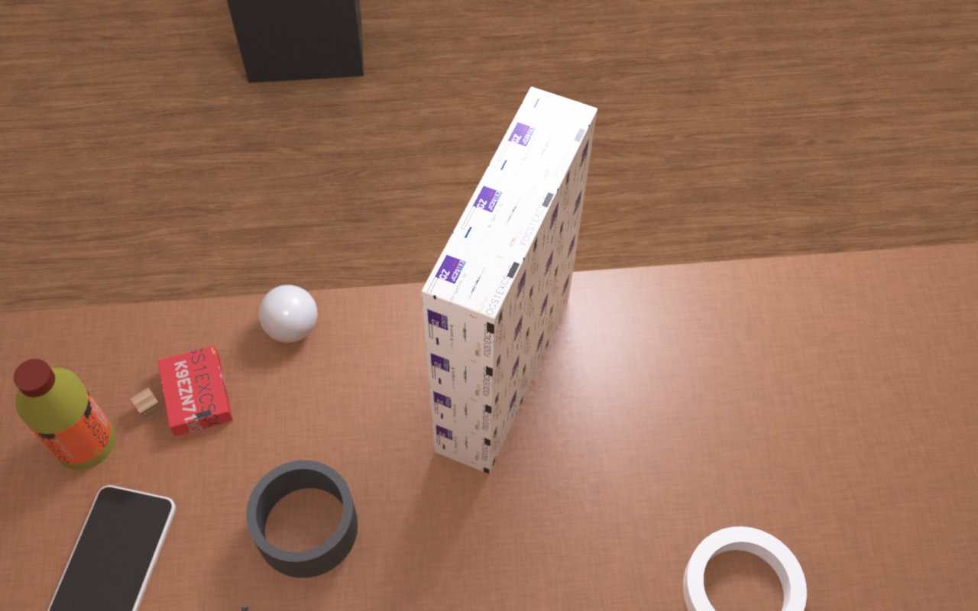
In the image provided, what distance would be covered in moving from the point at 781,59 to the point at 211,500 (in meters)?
1.90

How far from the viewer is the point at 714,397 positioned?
41.23 inches

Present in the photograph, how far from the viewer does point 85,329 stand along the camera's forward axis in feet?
3.53

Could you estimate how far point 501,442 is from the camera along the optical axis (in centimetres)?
100.6

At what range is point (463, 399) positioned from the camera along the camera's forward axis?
2.911 ft

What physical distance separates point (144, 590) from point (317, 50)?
161.0 cm

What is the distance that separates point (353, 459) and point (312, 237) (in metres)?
1.24

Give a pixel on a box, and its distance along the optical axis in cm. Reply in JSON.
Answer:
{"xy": [194, 390], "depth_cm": 102.0}

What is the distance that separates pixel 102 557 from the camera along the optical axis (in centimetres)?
95.0

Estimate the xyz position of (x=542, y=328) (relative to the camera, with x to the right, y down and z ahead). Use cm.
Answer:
(4.9, 2.1, 99.2)

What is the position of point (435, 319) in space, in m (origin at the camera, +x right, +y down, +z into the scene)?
(-0.039, 0.010, 0.789)

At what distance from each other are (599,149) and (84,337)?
1.45 metres

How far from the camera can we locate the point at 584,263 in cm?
217.0

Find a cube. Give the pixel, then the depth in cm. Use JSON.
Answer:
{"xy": [147, 404], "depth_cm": 101.5}

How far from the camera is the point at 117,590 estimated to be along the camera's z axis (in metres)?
0.94

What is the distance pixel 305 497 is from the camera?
0.99 m

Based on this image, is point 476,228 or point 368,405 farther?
point 368,405

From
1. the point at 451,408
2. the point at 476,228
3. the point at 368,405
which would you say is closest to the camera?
the point at 476,228

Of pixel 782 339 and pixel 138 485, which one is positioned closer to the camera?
pixel 138 485
